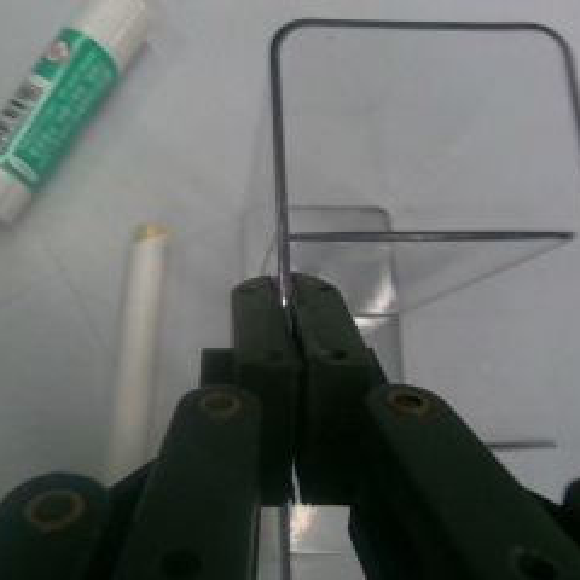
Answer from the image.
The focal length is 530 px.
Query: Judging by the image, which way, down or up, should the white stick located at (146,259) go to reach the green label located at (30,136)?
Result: up
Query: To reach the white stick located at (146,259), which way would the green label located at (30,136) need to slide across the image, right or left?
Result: right
